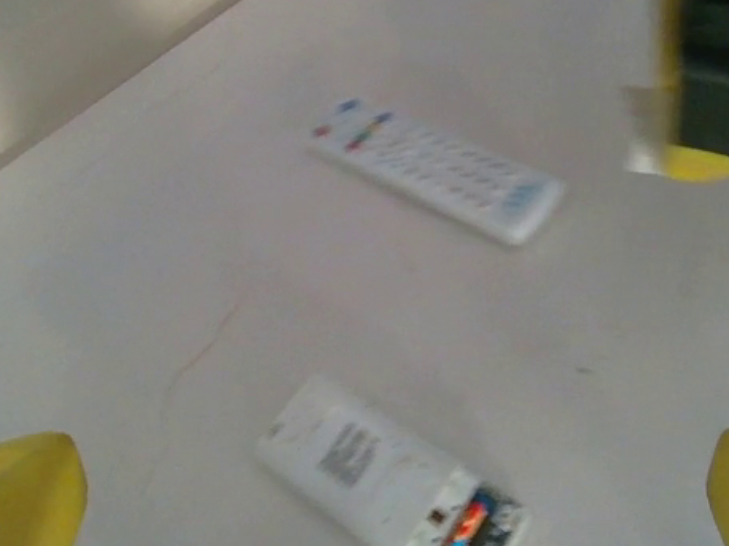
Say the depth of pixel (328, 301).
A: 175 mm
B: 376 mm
B
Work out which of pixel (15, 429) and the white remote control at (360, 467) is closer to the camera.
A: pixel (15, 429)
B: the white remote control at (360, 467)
B
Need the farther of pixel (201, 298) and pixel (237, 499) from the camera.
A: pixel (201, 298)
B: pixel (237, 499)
A
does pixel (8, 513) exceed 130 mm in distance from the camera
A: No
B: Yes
A
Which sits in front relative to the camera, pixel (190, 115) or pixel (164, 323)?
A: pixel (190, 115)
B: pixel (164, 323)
B
